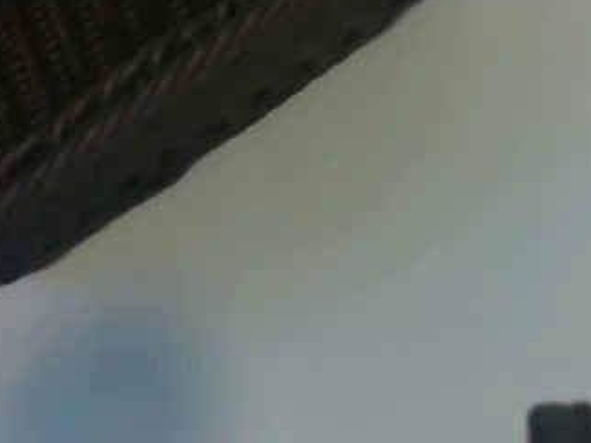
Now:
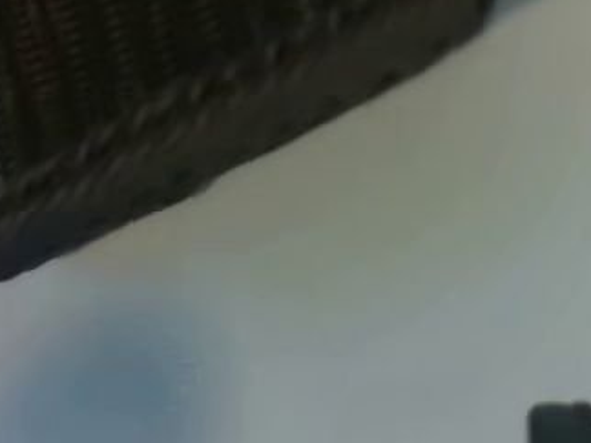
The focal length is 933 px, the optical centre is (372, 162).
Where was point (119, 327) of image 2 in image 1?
[119, 330]
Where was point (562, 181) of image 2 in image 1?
[556, 177]
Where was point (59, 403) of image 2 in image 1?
[60, 407]
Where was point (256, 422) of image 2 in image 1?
[255, 422]
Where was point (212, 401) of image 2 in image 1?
[212, 403]
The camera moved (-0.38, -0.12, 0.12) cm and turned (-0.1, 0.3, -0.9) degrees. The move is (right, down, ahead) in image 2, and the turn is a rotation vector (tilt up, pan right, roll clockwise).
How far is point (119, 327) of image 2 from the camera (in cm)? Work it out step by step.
Same point in image 1: (119, 330)
Lens distortion: small
Without the rotation = (119, 330) rotated by (0.1, -0.3, 0.9) degrees = (111, 325)
Disparity in x = 111 − 119 = -8 px, too small to triangulate
Estimated depth ≈ 38.8 cm
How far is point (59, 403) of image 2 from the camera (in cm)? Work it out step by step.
Same point in image 1: (60, 407)
Lens distortion: small
Without the rotation = (60, 407) rotated by (0.1, -0.3, 0.9) degrees = (51, 401)
Disparity in x = 51 − 59 = -8 px, too small to triangulate
Estimated depth ≈ 39.0 cm
